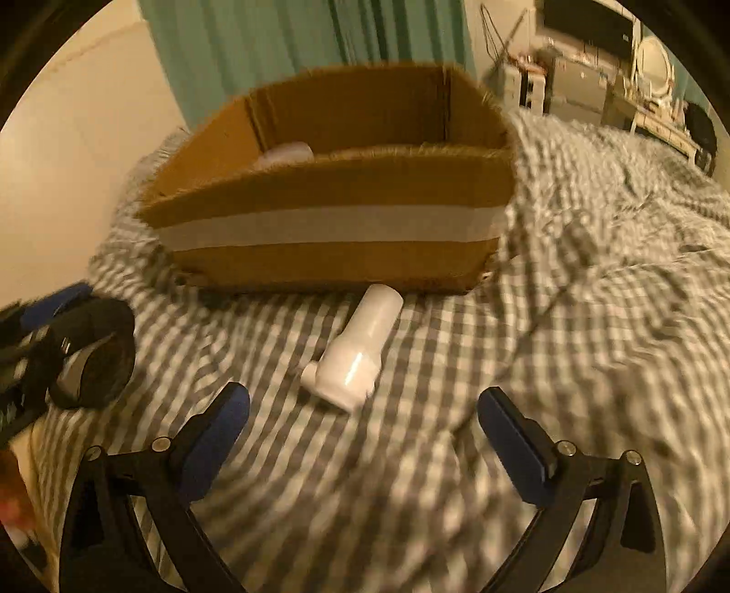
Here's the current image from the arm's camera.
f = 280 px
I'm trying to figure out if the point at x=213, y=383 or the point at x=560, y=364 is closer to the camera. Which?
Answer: point at x=560, y=364
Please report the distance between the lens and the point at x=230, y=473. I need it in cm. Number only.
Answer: 18.1
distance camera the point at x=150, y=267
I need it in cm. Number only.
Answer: 25.5
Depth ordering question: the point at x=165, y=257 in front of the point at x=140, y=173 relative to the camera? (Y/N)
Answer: Y
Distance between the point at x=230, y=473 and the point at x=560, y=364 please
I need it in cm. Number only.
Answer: 27.1
